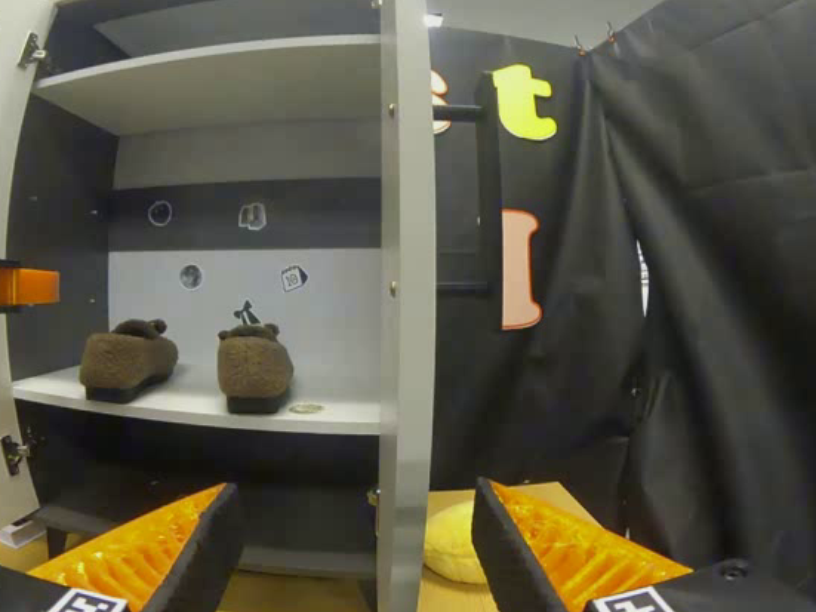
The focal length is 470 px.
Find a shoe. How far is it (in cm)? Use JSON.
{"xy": [255, 360], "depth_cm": 47.3}
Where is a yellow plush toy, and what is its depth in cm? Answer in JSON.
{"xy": [452, 560], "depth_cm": 52.7}
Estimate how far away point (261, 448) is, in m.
0.696
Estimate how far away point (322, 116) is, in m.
0.712
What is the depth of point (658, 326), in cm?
94.0
